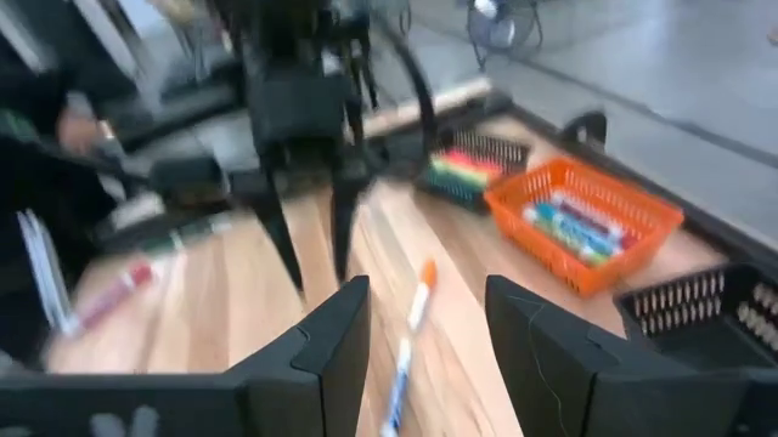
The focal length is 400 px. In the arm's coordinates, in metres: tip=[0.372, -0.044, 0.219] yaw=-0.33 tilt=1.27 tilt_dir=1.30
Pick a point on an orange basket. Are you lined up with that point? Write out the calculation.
Orange basket: pixel (584, 225)
Spot straight below the gripper: below the image
Error right in the image ≈ 0.159 m
Error up in the image ≈ 0.246 m
Image right, in the arm's axes = (cos(yaw), sin(yaw)) = (cos(-0.33), sin(-0.33)) = (0.946, -0.324)
Image up, in the arm's axes = (-sin(yaw), cos(yaw)) = (0.324, 0.946)
Move = error right × image right + error up × image up = 0.159 × (0.946, -0.324) + 0.246 × (0.324, 0.946) = (0.230, 0.181) m
Goal = tip + move = (0.372, -0.044) + (0.230, 0.181) = (0.602, 0.137) m
Distance to move = √(0.230² + 0.181²) = 0.293 m
Lined up (within 0.02 m)? 0.293 ≥ 0.02, so no
